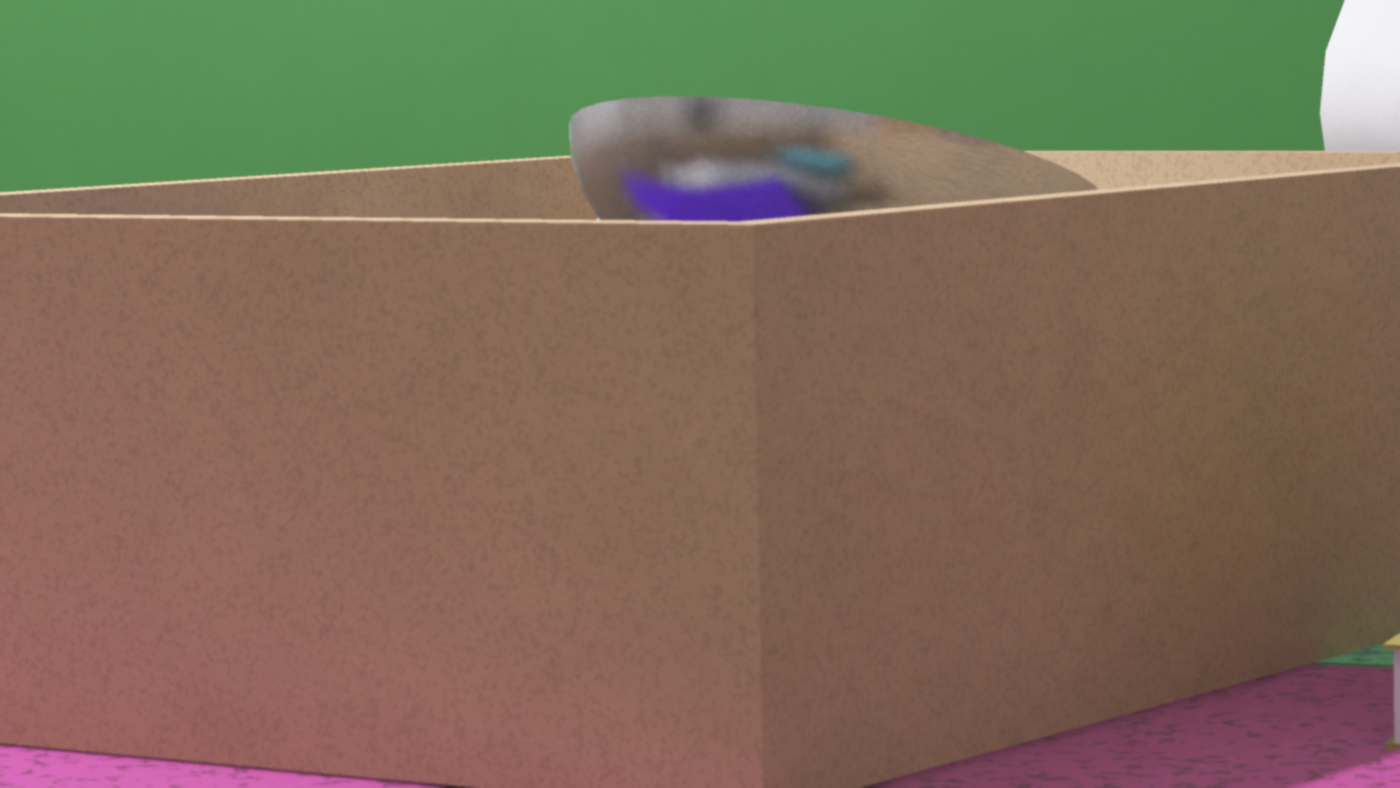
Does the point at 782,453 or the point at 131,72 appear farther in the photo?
the point at 131,72

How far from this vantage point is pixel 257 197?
1.30 metres

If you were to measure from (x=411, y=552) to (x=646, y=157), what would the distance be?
16.6 cm

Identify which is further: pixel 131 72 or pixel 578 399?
pixel 131 72

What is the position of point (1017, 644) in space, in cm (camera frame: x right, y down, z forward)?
(7.0, 5.5, 106.2)

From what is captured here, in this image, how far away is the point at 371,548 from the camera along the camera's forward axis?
3.379 ft

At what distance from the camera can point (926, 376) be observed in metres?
1.03

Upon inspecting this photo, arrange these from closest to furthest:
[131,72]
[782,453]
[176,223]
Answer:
[782,453]
[176,223]
[131,72]

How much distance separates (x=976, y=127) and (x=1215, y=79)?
96mm

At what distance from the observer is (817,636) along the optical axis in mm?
993

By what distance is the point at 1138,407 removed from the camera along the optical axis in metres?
1.10

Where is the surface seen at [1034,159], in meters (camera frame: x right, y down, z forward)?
(0.080, -0.056, 1.150)

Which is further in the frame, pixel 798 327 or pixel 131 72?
pixel 131 72

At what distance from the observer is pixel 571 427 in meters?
1.00

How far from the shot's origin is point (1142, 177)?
1.36m

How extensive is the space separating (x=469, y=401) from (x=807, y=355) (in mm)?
75

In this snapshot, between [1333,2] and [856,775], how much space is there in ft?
3.05

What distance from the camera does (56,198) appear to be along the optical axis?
122.9cm

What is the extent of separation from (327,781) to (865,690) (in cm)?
12.0

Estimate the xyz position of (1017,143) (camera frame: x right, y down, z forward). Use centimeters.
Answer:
(12.6, -9.9, 190.8)

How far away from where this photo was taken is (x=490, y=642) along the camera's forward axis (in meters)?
1.01

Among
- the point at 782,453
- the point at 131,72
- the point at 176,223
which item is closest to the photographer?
the point at 782,453

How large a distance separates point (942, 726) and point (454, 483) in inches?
4.66
